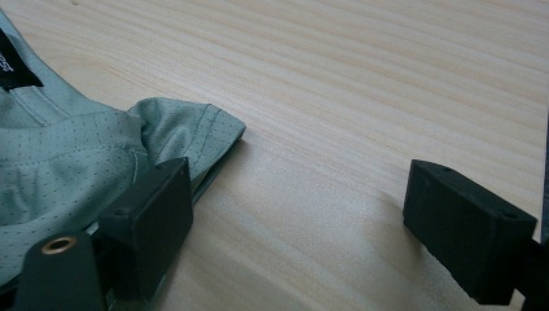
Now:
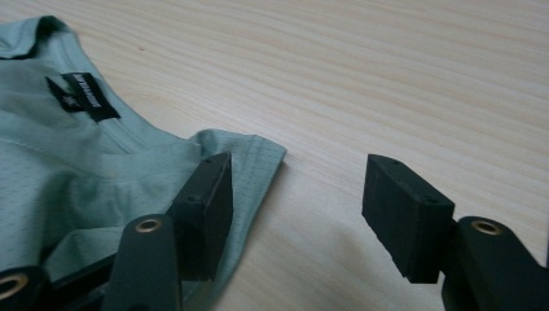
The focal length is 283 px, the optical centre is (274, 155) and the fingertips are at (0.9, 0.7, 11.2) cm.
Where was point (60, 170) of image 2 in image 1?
out of view
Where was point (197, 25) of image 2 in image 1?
out of view
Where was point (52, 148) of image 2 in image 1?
out of view
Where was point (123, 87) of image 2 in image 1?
[49, 48]
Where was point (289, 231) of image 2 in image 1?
[251, 220]
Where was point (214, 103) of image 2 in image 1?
[162, 68]
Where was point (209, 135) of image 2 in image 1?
[153, 105]
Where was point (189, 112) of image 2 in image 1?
[131, 78]
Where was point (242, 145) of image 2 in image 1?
[192, 116]
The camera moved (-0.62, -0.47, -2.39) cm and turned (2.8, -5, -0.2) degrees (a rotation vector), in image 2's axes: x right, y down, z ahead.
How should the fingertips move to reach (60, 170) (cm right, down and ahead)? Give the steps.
Same point in image 1: out of view, so can't triangulate
Depth by eye ≈ 10.7 cm
Right of the camera = (x - centre x) * depth / focal length = (60 - 274) * 10.7 / 283 = -8.1 cm
Down from the camera = (y - centre y) * depth / focal length = (170 - 155) * 10.7 / 283 = 0.6 cm
From the fingertips = (right, down, depth) - fingertips = (-8.1, 0.6, 10.7) - (0.9, 0.7, 11.2) = (-9.0, -0.1, -0.5) cm
Between the fingers? no
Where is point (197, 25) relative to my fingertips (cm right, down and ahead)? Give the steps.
Same point in image 1: out of view, so can't triangulate
Depth by eye ≈ 21.5 cm
Right of the camera = (x - centre x) * depth / focal length = (197 - 274) * 21.5 / 283 = -5.8 cm
Down from the camera = (y - centre y) * depth / focal length = (25 - 155) * 21.5 / 283 = -9.9 cm
From the fingertips = (right, down, depth) - fingertips = (-5.8, -9.9, 21.5) - (0.9, 0.7, 11.2) = (-6.7, -10.6, 10.3) cm
Between the fingers? no
